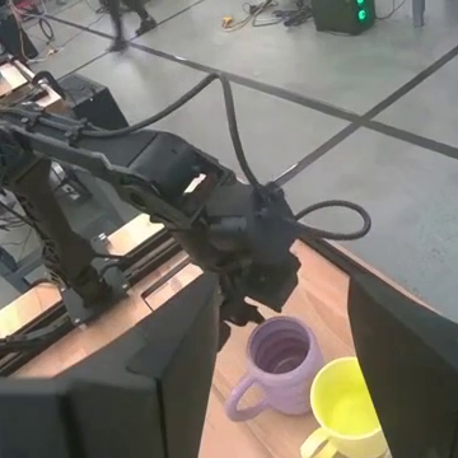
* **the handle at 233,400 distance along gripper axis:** 0.288 m
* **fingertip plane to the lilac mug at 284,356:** 0.336 m
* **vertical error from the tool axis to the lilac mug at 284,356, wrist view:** down 0.280 m
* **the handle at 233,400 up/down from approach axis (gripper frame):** down 0.305 m
